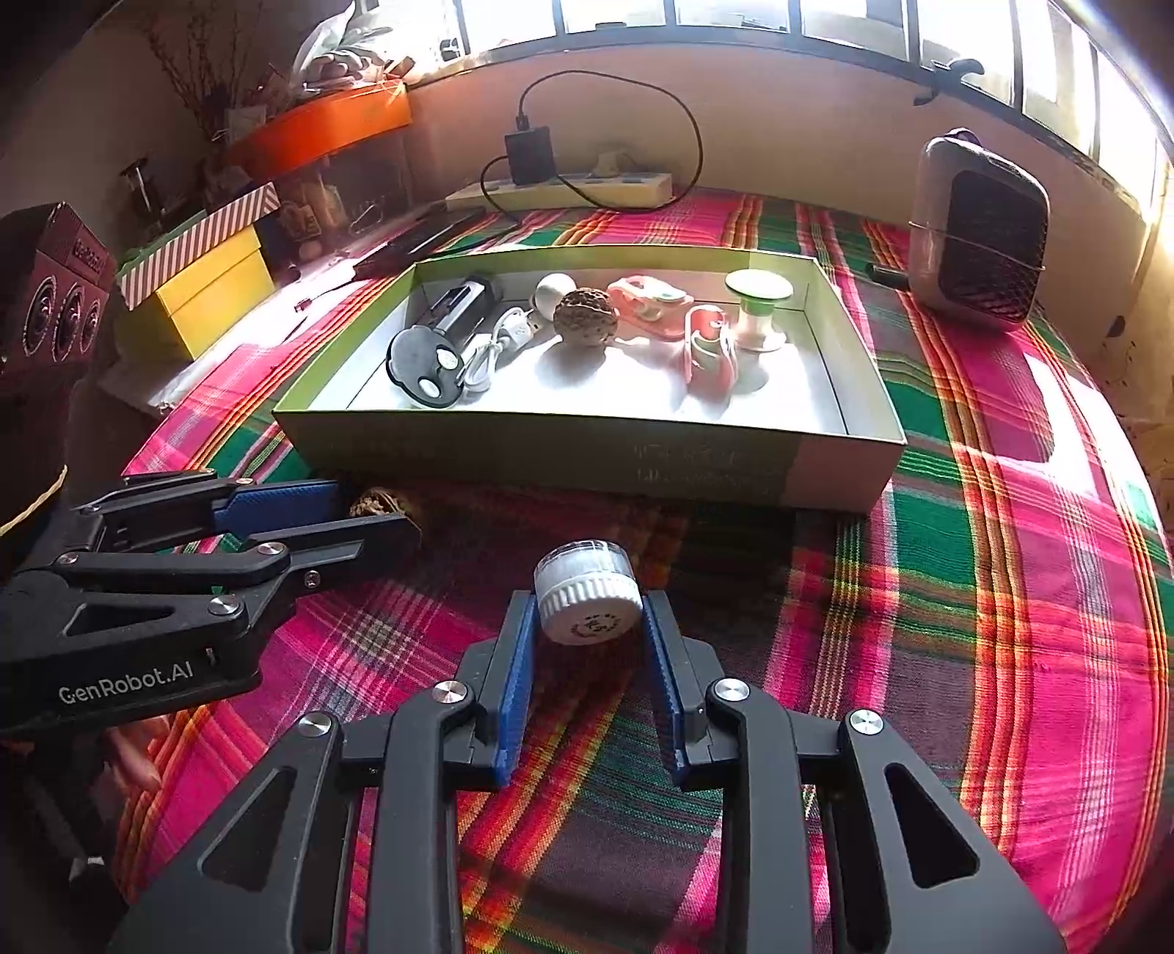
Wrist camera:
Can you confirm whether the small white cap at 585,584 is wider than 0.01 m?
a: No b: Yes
b
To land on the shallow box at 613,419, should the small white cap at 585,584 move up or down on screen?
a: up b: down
a
